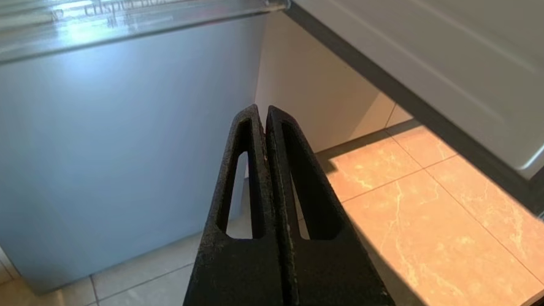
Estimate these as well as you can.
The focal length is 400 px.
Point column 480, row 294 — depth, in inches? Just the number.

49.0

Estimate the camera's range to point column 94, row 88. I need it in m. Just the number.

0.657

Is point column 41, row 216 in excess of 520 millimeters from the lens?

yes

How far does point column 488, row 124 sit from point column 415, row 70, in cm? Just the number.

9.2

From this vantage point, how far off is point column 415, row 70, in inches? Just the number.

17.4

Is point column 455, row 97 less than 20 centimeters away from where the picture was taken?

no

